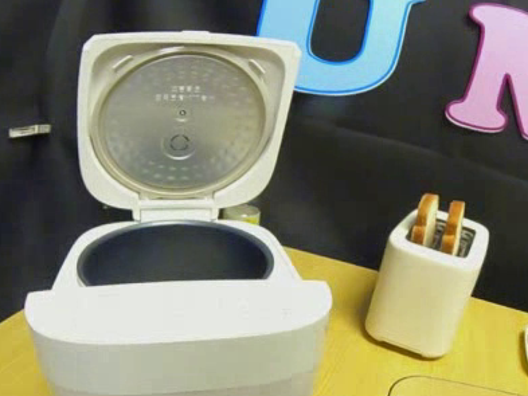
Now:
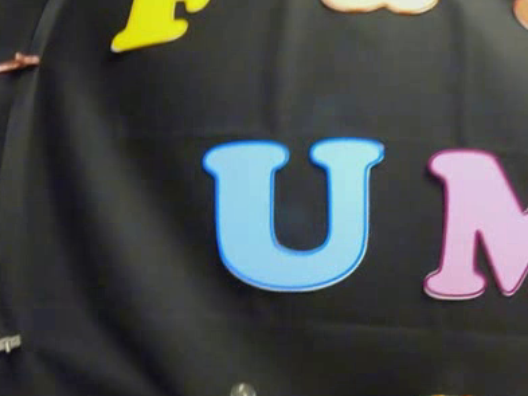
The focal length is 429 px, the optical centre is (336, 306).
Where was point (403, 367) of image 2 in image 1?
[410, 183]
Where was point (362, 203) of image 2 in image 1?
[398, 30]
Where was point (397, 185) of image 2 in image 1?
[436, 26]
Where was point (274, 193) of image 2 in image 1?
[317, 13]
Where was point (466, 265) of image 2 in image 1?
[491, 101]
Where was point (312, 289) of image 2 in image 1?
[335, 95]
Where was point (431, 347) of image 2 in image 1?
[442, 170]
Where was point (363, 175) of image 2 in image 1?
[404, 8]
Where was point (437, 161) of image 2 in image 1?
[478, 10]
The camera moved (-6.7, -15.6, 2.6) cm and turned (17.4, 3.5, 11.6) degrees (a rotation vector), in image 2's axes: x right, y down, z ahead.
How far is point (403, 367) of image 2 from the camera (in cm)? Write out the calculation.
Same point in image 1: (410, 183)
Lens distortion: too large to triangulate
Depth by eye ≈ 78.8 cm
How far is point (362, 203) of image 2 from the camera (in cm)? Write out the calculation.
Same point in image 1: (398, 30)
Lens distortion: too large to triangulate
Depth by eye ≈ 74.2 cm
